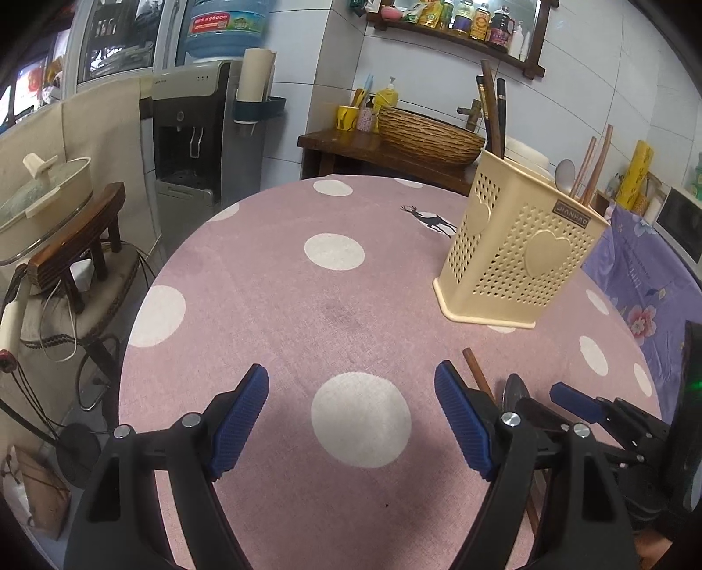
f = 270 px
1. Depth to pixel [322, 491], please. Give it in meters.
0.13 m
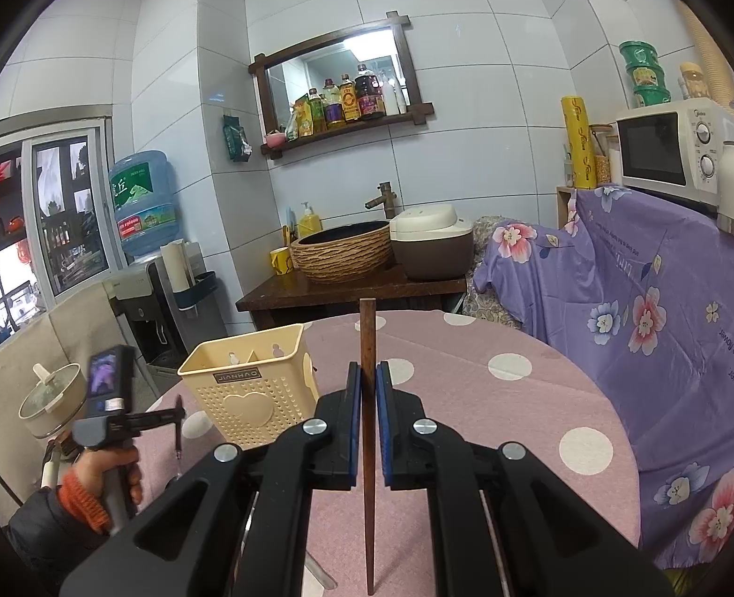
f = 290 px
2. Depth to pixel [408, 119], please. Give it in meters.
0.99 m
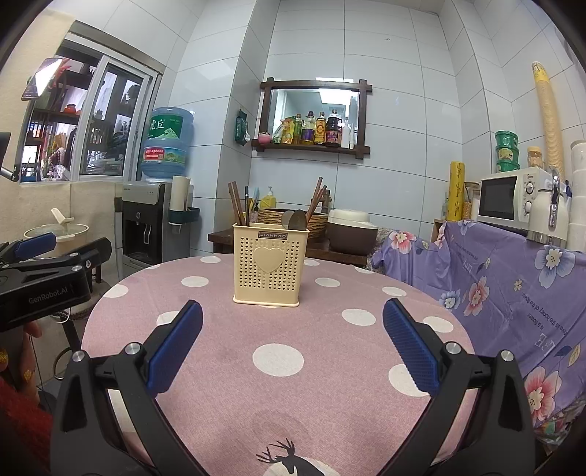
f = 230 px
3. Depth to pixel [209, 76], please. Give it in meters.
1.07 m
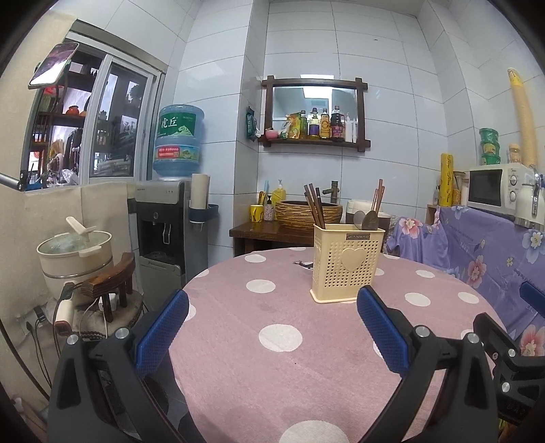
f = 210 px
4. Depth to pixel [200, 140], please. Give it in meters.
1.08 m
